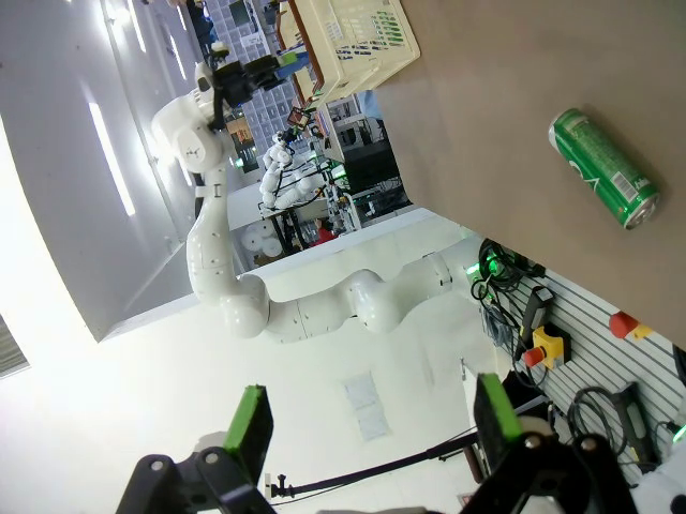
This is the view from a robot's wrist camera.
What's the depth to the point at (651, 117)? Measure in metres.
0.253 metres.

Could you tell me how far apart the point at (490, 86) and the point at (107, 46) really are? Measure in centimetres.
415.1 centimetres.

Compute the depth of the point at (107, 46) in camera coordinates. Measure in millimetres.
3000 millimetres.

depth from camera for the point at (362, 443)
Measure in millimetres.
2432 millimetres.

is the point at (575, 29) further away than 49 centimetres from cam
No.

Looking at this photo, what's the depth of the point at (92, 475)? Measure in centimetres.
218.4 centimetres.

